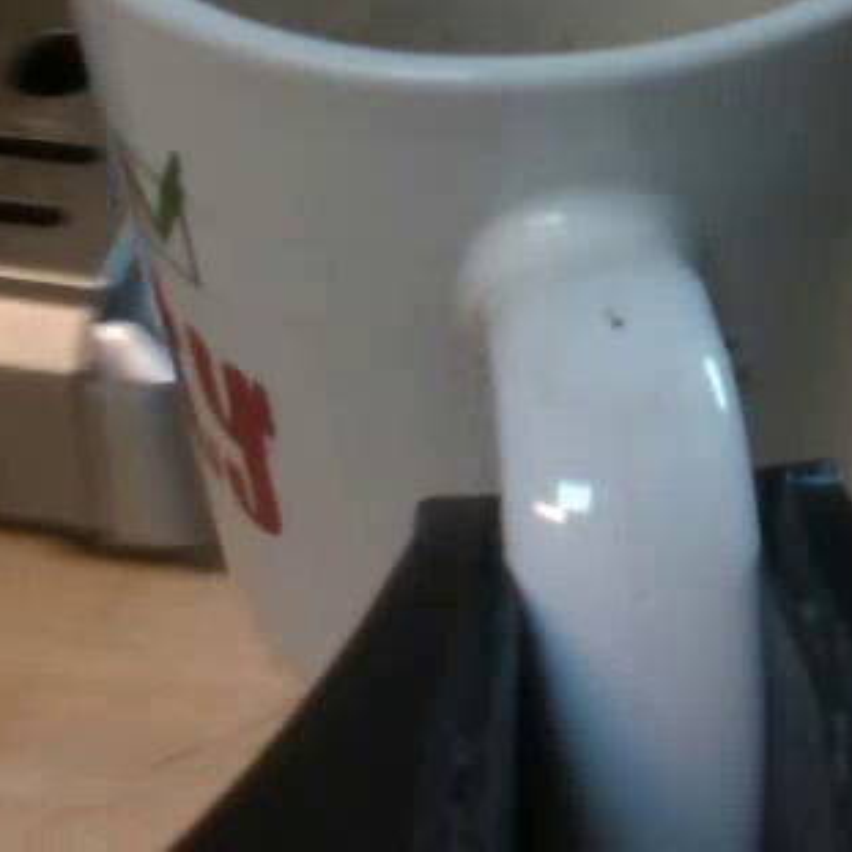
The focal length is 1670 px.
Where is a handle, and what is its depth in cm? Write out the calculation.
Position in the image: (623, 442)
Edge pixels: (504, 545), (750, 508)
Apparent span = √((750 − 504)² + (545 − 508)²) = 249 px
Physical span ≈ 1.5 cm
Depth = focal length × physical span / apparent span = 1670 × 1.5 / 249 = 10.1 cm
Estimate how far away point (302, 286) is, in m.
0.132
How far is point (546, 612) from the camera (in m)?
0.097
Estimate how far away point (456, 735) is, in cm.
8.2
